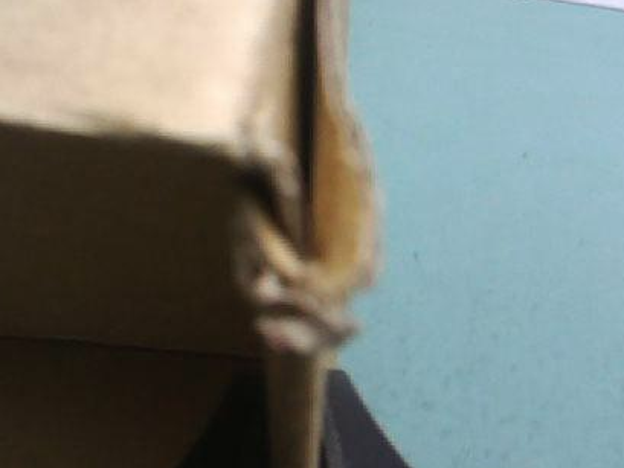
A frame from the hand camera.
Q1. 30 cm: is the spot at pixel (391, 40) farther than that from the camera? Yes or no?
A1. yes

